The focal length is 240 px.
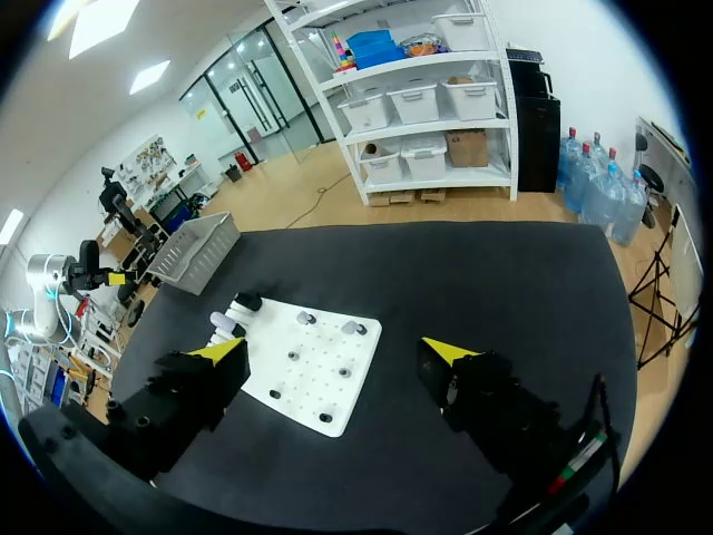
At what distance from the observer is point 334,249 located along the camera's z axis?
1.418 feet

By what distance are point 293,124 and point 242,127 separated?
3.753 ft

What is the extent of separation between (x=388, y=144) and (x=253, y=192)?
2303mm

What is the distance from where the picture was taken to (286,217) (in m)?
2.214

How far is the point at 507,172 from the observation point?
124.9cm

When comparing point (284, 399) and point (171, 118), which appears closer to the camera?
point (284, 399)

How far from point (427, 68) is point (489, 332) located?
5.826ft

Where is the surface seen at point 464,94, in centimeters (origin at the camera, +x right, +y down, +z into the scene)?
(64.5, -87.9, 89.2)

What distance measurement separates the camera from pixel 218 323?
13.09 inches

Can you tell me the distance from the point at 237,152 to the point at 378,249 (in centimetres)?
459.0

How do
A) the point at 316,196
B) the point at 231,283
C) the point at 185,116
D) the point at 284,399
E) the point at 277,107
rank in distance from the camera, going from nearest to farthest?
1. the point at 284,399
2. the point at 231,283
3. the point at 316,196
4. the point at 277,107
5. the point at 185,116

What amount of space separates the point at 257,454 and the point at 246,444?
0.025m

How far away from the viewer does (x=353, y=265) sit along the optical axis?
38.7cm

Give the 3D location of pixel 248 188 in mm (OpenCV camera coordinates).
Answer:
(-1429, -1093, 3311)

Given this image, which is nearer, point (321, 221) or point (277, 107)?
point (321, 221)

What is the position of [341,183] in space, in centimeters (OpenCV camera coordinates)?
(-0.7, -76.5, 227.1)

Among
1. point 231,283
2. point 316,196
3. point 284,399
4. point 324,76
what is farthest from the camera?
point 316,196

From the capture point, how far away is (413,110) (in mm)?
1141

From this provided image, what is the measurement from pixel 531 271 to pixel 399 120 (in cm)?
141.0

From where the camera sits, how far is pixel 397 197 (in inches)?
66.38

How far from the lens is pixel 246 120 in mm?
3489

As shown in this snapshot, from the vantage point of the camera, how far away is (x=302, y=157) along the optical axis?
332.9 centimetres
